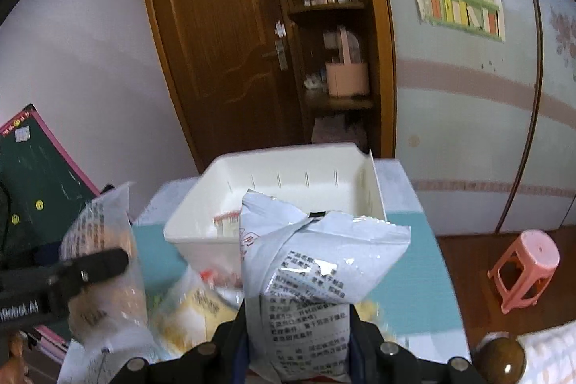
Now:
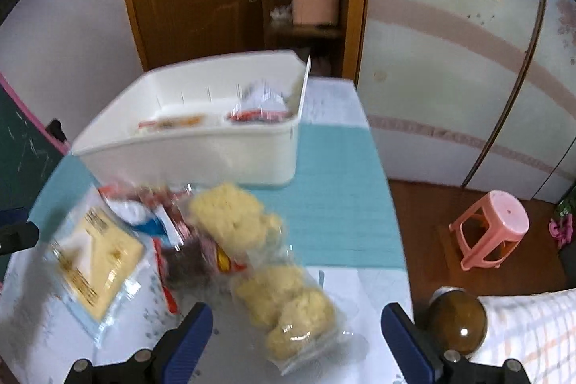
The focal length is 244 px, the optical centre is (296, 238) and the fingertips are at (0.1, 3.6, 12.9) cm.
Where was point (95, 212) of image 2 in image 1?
[203, 294]
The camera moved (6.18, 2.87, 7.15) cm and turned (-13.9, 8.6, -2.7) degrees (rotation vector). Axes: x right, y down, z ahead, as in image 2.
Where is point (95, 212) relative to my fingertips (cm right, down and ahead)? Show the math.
Match in image 1: (203, 294)
Lens distortion: too large to triangulate
Depth by eye ≈ 19.6 cm
Right of the camera ≈ -21.8 cm
Down from the camera ≈ -2.8 cm
Offset = (right, down, depth) - fingertips = (-21.8, -2.8, 19.6) - (0.1, 3.6, 12.9) = (-21.9, -6.4, 6.7) cm
Would closing now pinch that exact spot? no
